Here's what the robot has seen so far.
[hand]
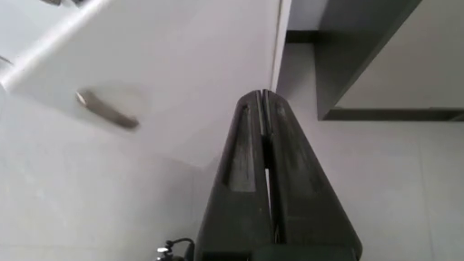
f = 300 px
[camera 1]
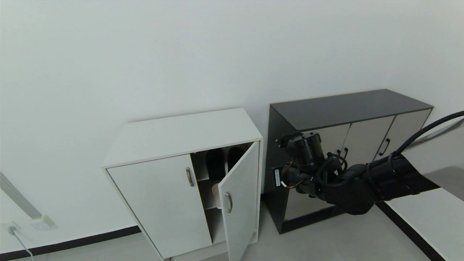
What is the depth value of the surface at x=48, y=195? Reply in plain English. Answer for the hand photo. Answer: 1.064 m, roughly.
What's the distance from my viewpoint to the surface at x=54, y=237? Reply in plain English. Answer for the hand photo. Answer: Approximately 1.041 m.
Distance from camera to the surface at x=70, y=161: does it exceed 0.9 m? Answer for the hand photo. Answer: yes
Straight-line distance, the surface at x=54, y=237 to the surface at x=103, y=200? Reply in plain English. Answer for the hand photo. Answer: About 0.206 m apart.
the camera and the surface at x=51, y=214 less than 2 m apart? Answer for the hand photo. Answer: yes
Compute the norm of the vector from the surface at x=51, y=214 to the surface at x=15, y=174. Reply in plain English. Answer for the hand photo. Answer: That's roughly 0.207 m.
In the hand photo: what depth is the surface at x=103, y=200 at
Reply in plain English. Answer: It's roughly 1.045 m from the lens.
